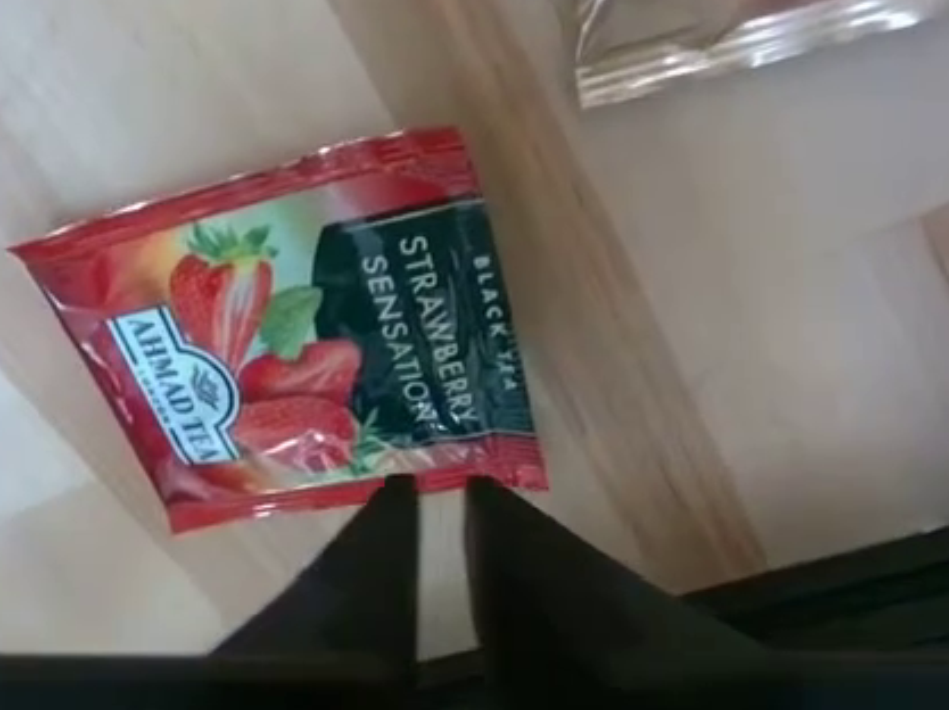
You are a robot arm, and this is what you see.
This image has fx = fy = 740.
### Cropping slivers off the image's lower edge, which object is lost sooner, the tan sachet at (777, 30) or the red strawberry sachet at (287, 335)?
The red strawberry sachet.

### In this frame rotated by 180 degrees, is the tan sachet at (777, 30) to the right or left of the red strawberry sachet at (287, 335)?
Left.

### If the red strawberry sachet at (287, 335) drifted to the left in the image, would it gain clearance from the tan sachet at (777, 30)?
Yes.

